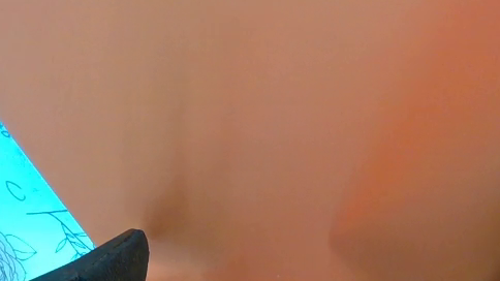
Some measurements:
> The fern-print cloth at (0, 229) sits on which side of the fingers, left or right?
To center on the fern-print cloth at (0, 229), the arm must translate left.
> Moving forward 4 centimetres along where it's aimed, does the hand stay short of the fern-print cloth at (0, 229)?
No.
